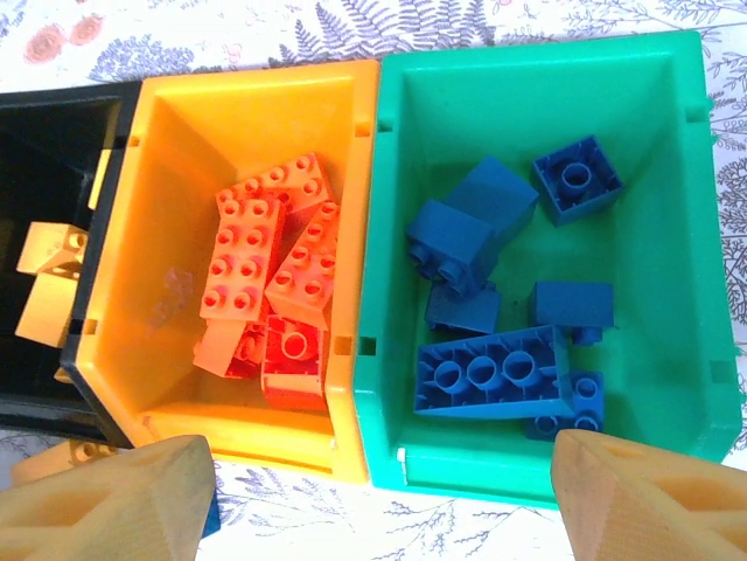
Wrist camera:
Operator: Scanning this image right to left, as in Arabic, would you reach the orange-yellow bin @ column 175, row 129 before or after the centre?
Robot: after
Operator: From which side should air be blown at the orange-yellow bin @ column 175, row 129 to move it toward the photo's middle, left or right?
Robot: left
Operator: In standard image coordinates, is the x value of the green bin @ column 654, row 82 greater than half the image width?
Robot: yes
